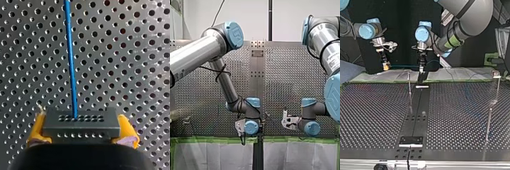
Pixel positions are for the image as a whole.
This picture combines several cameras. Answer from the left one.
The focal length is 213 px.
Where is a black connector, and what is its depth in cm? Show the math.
Location: (97, 130)
Endpoints: (44, 124), (119, 125)
Apparent size = sqrt((119 - 44)^2 + (125 - 124)^2) = 75 px
True size ≈ 4.0 cm
Depth = focal length * true size / apparent size = 213 * 4.0 / 75 = 11.4 cm
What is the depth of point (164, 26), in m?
0.302
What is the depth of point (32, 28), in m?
0.320
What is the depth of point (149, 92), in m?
0.327
